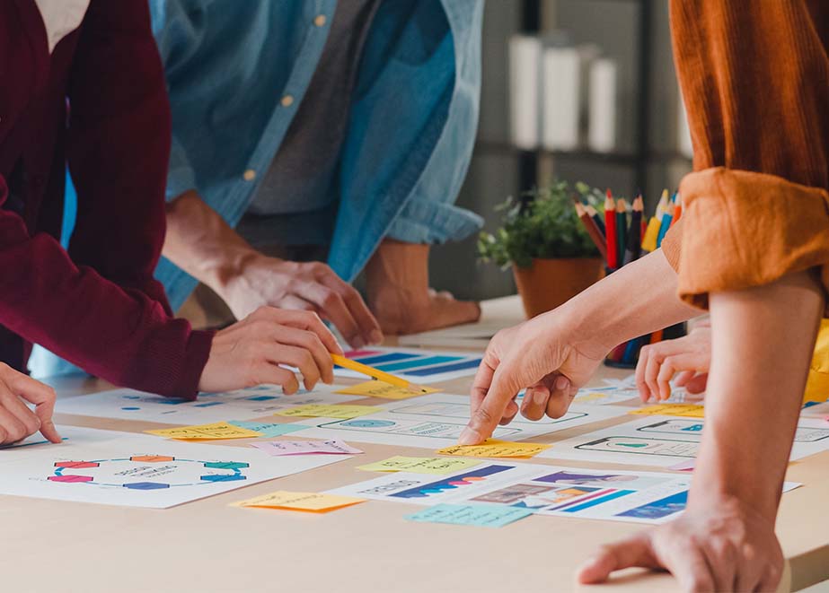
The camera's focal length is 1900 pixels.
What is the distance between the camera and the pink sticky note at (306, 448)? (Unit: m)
I'd say 1.531 meters.
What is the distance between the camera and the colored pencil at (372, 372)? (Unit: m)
I'd say 1.826 meters.
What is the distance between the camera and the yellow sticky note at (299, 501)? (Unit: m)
I'd say 1.367 meters.
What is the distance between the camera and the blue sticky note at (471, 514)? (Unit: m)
I'd say 1.321 meters.
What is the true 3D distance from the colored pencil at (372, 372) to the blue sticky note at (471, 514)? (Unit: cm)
Close to 51.7 centimeters.
